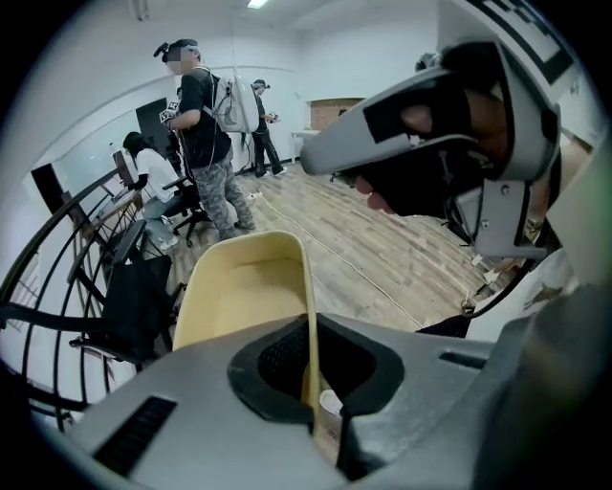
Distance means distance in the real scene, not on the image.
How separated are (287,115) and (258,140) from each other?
948mm

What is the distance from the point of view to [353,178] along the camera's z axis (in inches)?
98.15

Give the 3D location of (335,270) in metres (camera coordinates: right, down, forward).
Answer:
(0.218, 0.224, 1.128)

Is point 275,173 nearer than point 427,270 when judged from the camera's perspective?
No

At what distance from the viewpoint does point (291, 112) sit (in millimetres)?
2462

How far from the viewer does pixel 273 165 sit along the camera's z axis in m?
2.571

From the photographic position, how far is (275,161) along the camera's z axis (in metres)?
2.535

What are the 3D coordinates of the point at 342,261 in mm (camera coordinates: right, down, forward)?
(293, 163, 1186)

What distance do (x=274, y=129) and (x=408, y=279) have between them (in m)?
3.423

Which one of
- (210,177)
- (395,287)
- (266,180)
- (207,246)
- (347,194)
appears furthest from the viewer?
(266,180)

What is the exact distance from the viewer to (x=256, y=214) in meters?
1.670

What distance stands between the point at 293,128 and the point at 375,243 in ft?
9.904

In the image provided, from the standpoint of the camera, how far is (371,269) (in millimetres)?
1128

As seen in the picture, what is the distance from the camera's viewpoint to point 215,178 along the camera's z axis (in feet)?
2.721

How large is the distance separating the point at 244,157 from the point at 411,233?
3.230 meters

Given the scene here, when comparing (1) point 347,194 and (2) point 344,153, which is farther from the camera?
(1) point 347,194

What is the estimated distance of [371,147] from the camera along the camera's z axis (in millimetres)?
65
